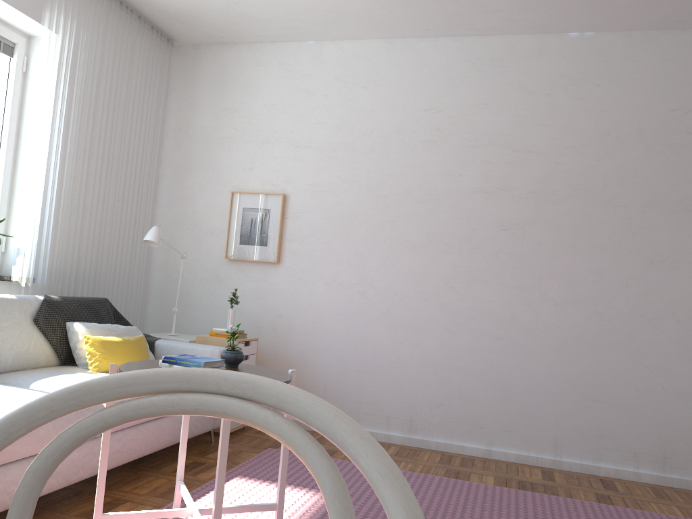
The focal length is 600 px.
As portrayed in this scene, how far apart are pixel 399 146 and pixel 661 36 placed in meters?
1.84

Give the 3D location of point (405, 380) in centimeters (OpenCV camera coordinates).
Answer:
(42, 78, 421)

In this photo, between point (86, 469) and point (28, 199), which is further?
point (28, 199)

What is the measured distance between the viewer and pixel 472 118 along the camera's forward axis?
166 inches

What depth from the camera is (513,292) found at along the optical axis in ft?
13.3

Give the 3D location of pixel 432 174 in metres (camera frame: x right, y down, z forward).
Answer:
(0.62, -0.68, 4.25)

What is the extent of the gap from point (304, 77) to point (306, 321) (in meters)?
1.85

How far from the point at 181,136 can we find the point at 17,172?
4.56ft

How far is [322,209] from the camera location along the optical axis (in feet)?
14.6

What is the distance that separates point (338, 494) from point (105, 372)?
10.2 ft

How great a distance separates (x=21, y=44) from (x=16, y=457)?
271cm

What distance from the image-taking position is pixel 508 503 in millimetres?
3067

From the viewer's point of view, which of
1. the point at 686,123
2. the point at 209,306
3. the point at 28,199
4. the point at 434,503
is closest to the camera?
the point at 434,503

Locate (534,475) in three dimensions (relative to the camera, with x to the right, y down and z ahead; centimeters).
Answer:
(116, 126, 369)

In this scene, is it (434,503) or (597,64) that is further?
(597,64)

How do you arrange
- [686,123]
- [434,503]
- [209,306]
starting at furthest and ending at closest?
[209,306]
[686,123]
[434,503]

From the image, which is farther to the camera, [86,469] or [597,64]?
[597,64]

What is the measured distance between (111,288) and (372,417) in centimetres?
207

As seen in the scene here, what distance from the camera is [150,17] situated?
4420mm

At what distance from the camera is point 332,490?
40 cm

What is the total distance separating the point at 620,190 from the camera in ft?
12.8

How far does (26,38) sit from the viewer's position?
377 centimetres

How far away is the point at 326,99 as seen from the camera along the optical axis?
14.8ft
